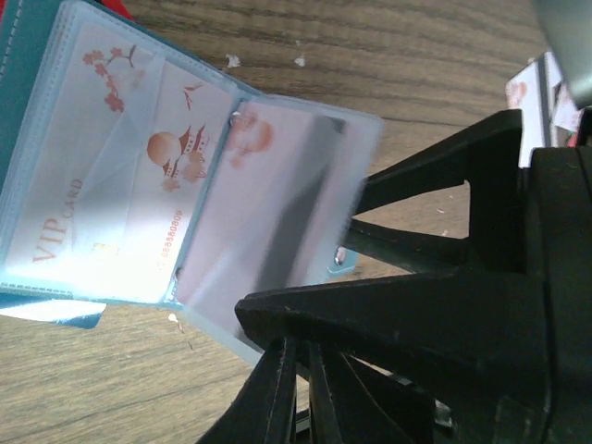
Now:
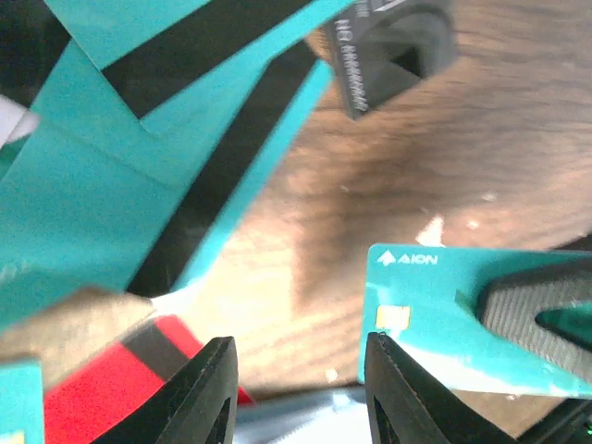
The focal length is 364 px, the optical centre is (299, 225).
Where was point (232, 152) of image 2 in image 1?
out of view
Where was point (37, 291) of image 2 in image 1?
out of view
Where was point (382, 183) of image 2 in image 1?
out of view
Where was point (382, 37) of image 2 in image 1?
out of view
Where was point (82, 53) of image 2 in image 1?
out of view
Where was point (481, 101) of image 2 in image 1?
out of view
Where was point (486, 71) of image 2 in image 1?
out of view
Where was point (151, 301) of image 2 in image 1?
out of view
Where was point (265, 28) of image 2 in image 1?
out of view
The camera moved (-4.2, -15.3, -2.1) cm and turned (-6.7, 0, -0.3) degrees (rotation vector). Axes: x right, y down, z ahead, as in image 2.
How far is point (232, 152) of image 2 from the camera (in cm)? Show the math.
In image 1: out of view, so can't triangulate
Depth by eye ~ 10.1 cm
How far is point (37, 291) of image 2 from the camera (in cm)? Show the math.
In image 1: out of view, so can't triangulate
Depth by eye ~ 8.8 cm
